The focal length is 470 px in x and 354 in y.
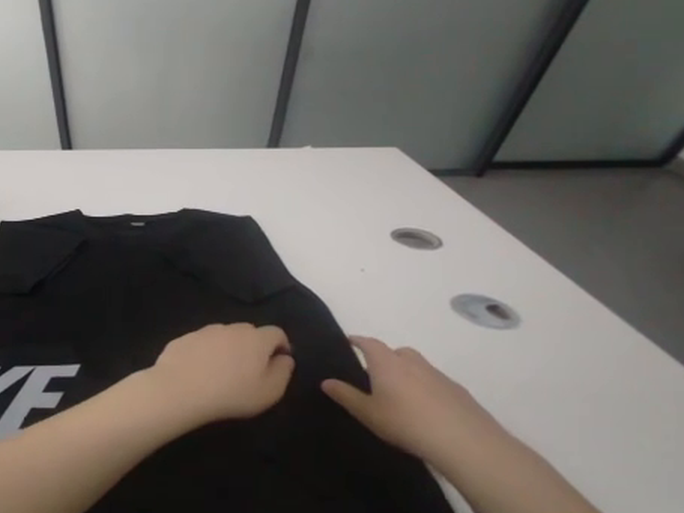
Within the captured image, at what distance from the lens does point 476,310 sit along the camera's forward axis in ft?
2.36

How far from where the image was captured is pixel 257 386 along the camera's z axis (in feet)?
1.27

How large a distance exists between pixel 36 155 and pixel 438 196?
0.81m

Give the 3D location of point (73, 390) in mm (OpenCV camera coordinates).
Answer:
(-253, 186, 441)

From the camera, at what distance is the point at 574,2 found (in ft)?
7.53

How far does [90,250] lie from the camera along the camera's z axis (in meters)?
0.61

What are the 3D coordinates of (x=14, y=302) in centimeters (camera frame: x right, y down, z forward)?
(-38.1, 9.0, 50.0)

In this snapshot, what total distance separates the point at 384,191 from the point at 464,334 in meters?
0.40

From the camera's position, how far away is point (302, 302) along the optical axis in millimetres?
633

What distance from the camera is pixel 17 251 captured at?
577 mm

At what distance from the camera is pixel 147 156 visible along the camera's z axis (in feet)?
3.09

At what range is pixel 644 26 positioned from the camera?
255.5 cm

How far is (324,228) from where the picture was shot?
801 millimetres

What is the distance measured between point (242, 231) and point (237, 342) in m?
0.36

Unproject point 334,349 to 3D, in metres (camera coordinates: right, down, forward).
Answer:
(-0.013, 0.128, 0.571)
